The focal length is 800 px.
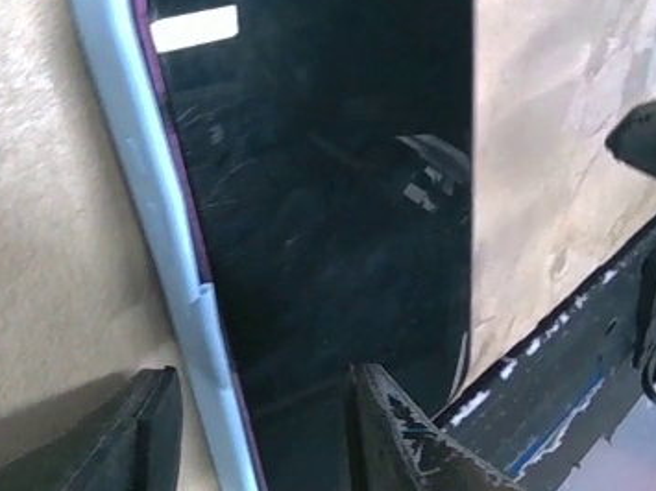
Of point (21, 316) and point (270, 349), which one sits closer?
point (21, 316)

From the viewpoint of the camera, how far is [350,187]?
156 mm

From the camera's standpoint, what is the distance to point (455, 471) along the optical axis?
0.304 feet

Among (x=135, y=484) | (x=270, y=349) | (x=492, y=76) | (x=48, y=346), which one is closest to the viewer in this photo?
(x=135, y=484)

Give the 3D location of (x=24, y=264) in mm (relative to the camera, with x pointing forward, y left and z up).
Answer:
(122, 47, -3)

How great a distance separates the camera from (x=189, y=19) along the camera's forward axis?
0.371 feet

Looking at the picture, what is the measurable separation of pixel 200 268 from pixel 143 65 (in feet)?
0.124

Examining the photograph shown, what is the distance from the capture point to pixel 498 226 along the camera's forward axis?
0.255 m

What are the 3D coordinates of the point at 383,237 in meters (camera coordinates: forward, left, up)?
(0.171, -0.012, 0.002)

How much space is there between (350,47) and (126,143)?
1.77 inches

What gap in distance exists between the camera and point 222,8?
0.117m

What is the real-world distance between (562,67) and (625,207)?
123mm

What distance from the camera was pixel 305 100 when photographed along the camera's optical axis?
0.138 metres

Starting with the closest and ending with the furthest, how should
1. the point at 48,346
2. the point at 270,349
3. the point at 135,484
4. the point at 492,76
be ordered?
the point at 135,484, the point at 48,346, the point at 270,349, the point at 492,76

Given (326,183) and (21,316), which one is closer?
(21,316)

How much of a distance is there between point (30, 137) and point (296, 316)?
0.064 meters

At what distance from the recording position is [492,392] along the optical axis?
295mm

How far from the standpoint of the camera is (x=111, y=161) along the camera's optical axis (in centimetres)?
12.9

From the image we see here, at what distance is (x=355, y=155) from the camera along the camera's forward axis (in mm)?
154

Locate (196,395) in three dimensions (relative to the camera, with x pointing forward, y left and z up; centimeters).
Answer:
(15.8, 2.6, -3.0)

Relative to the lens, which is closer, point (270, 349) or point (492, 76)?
point (270, 349)

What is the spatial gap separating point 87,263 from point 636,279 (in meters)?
0.328

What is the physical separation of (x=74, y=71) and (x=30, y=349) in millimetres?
46
